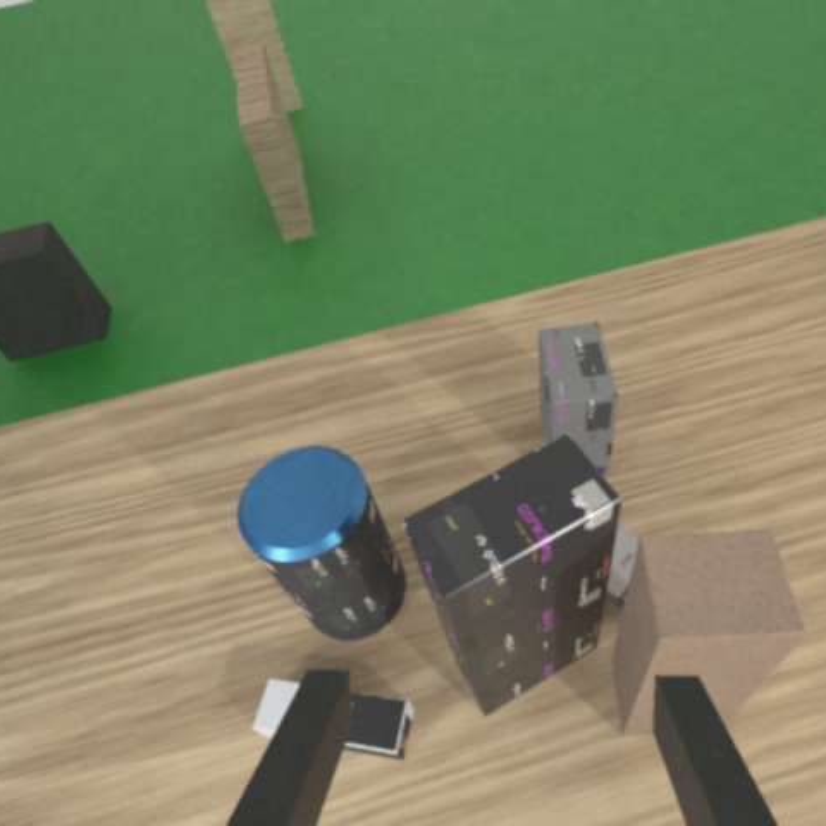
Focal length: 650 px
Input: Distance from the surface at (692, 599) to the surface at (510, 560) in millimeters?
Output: roughly 69 millimeters
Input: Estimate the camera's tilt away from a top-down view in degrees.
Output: roughly 39°
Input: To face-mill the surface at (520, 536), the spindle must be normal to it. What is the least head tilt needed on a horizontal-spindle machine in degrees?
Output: roughly 90°
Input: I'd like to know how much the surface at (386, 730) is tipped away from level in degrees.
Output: roughly 0°
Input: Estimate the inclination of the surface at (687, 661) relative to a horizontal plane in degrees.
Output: roughly 90°
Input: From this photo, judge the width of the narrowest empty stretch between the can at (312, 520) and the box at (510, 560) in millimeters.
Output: roughly 45 millimeters
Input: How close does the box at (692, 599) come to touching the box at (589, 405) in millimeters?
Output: roughly 123 millimeters
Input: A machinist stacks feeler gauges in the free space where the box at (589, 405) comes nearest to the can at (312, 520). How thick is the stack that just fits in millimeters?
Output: roughly 118 millimeters
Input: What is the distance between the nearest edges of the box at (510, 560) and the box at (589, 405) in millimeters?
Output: roughly 83 millimeters
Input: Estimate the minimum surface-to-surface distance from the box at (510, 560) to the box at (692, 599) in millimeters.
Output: roughly 10 millimeters
